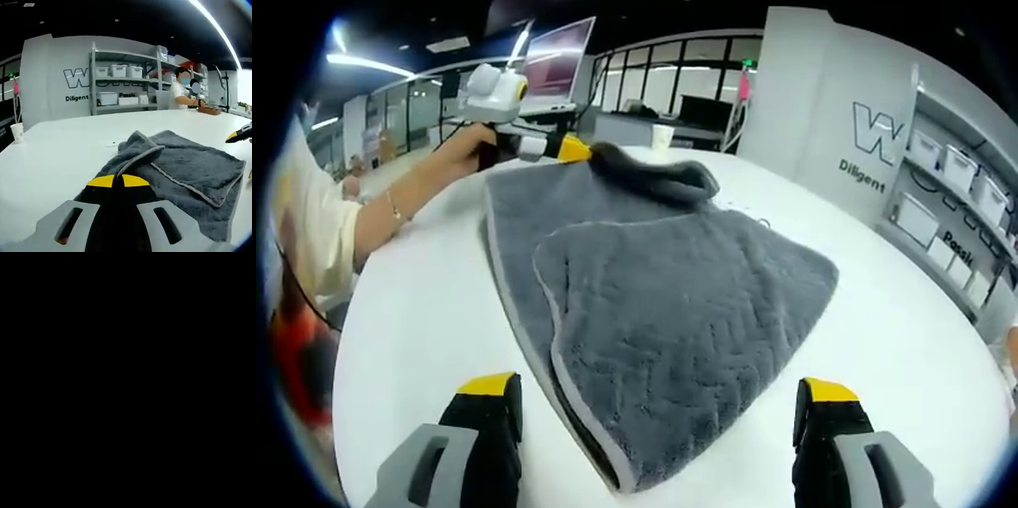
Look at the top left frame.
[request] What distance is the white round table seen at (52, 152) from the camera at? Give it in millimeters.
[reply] The white round table seen at (52, 152) is at a depth of 295 mm.
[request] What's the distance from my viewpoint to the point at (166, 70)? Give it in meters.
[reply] Seen from the camera, the point at (166, 70) lies at a depth of 3.065 m.
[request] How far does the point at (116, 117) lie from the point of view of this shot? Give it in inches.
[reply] Seen from the camera, the point at (116, 117) lies at a depth of 32.7 in.
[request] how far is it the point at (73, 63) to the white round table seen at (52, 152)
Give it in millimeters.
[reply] The straight-line distance between the point at (73, 63) and the white round table seen at (52, 152) is 2527 mm.
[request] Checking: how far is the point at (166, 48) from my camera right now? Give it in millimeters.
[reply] The point at (166, 48) sits 2998 mm from the camera.
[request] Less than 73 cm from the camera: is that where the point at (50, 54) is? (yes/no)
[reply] No
